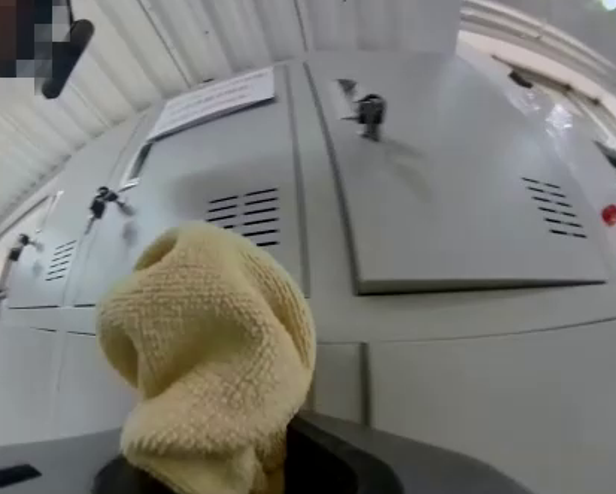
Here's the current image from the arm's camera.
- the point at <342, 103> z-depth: 10 in
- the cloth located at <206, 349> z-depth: 2 in
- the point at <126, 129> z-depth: 15 in
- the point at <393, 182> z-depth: 7 in
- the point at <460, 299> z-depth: 5 in
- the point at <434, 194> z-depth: 7 in
